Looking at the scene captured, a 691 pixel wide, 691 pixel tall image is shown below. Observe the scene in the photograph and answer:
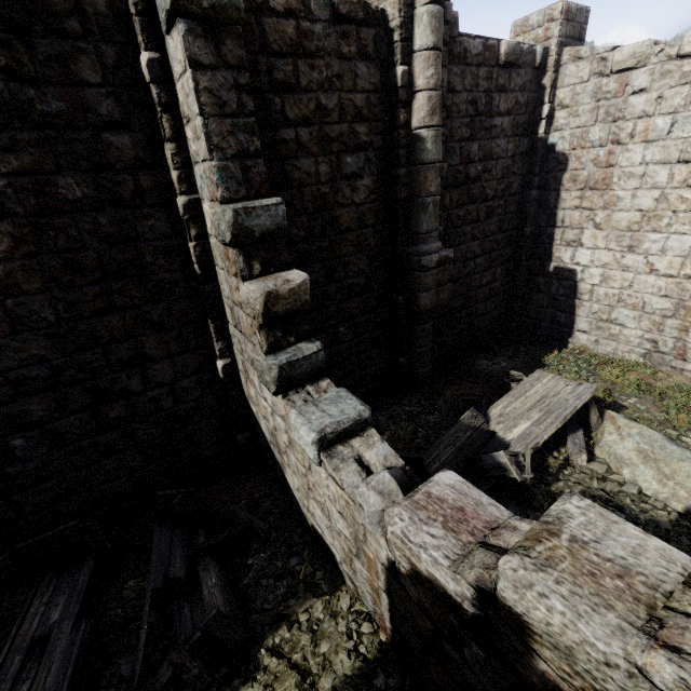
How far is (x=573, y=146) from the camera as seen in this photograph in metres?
8.83

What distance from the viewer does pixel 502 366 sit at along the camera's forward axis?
9.86 meters

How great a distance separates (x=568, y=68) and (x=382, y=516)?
11134mm

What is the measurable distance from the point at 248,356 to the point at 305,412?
169cm

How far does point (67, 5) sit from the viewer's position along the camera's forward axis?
4.03 metres

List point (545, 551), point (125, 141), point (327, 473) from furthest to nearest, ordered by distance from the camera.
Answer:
point (125, 141)
point (327, 473)
point (545, 551)

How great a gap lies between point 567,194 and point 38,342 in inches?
466

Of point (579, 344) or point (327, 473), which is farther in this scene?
point (579, 344)

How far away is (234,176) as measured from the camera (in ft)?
14.7

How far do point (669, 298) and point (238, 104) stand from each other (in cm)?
994

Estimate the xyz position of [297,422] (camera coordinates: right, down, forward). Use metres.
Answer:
(-0.57, 0.92, 4.10)

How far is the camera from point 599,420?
21.7 ft

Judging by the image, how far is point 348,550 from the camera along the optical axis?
4.13 m

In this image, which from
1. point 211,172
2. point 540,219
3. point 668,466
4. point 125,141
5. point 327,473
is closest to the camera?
point 327,473

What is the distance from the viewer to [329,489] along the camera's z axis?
4.02 meters

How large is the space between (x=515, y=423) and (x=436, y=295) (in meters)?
3.21

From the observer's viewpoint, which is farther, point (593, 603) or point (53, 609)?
point (53, 609)

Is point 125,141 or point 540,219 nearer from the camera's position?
point 125,141

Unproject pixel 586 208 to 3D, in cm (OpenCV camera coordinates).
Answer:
(627, -355, 898)

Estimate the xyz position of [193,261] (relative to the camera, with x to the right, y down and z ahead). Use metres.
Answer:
(-2.38, -1.31, 5.41)

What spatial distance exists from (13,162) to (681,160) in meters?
11.7

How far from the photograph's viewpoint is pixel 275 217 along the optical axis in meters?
4.56

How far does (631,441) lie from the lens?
6.04m
